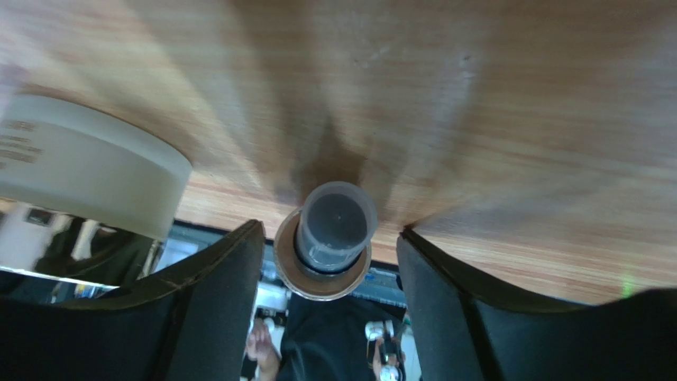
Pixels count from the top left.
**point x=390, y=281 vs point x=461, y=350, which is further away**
Point x=390, y=281

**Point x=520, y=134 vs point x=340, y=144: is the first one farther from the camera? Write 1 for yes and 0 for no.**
0

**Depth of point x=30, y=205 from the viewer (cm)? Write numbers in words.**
Nine centimetres

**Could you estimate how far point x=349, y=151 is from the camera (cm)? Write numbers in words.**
Eight centimetres

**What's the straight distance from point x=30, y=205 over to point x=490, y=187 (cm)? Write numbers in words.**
Twelve centimetres

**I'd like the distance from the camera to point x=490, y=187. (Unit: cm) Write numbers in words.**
Nine centimetres

